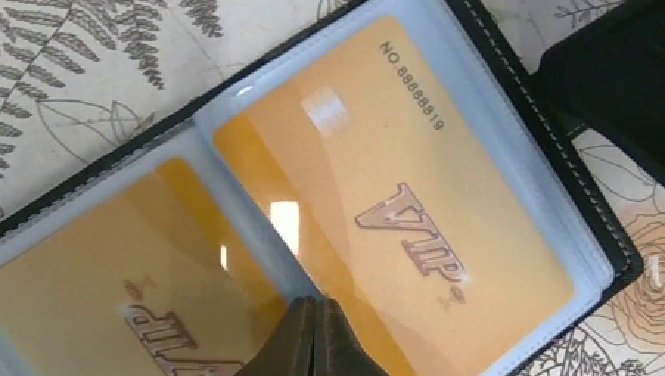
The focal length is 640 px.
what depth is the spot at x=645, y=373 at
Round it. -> Roughly 0.18 metres
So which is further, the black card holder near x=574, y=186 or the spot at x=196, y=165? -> The black card holder near x=574, y=186
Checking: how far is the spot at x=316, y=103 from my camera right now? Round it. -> Roughly 0.15 metres
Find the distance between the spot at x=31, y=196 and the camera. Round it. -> Roughly 0.15 metres
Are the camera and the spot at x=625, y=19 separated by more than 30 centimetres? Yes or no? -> No
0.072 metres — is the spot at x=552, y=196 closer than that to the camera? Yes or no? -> No
